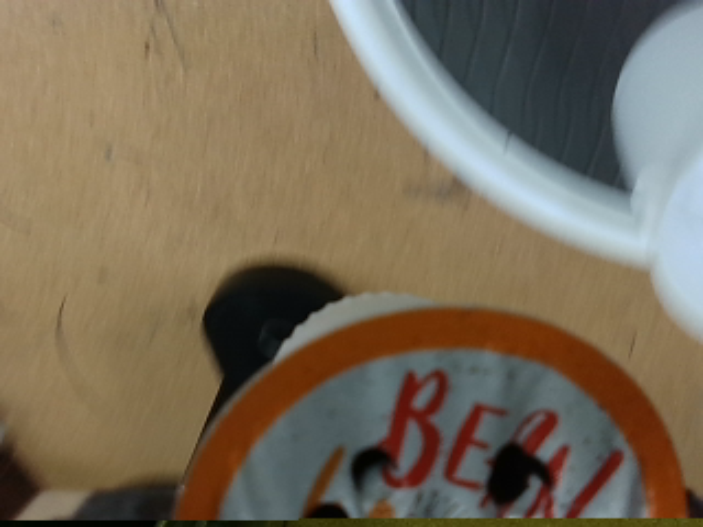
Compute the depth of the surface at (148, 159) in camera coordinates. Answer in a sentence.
The surface at (148, 159) is at a depth of 46.7 centimetres.
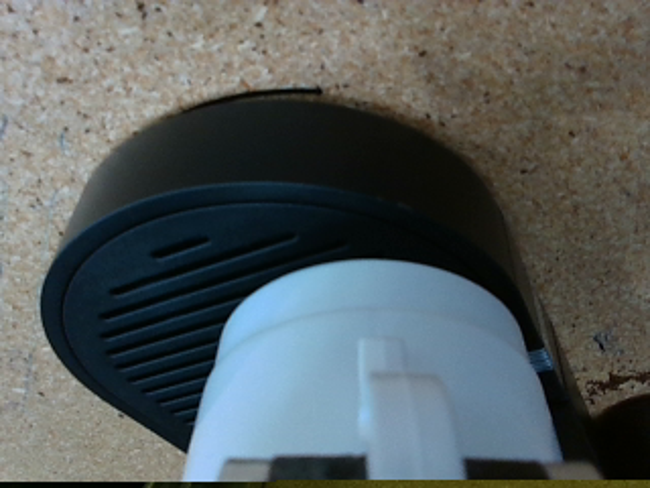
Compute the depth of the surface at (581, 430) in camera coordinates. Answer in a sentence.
The surface at (581, 430) is at a depth of 17.7 centimetres.
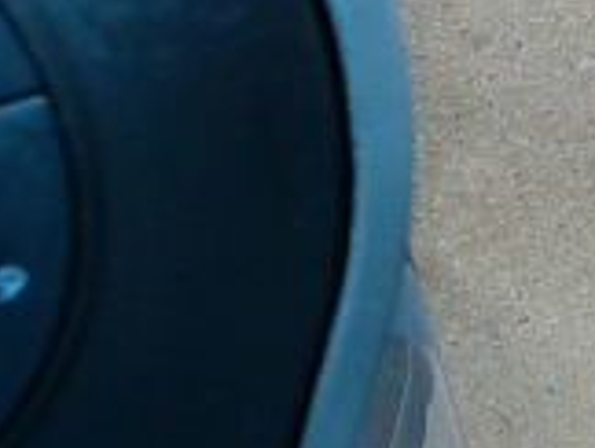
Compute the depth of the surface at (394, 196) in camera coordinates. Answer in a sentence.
The surface at (394, 196) is at a depth of 9.4 centimetres.
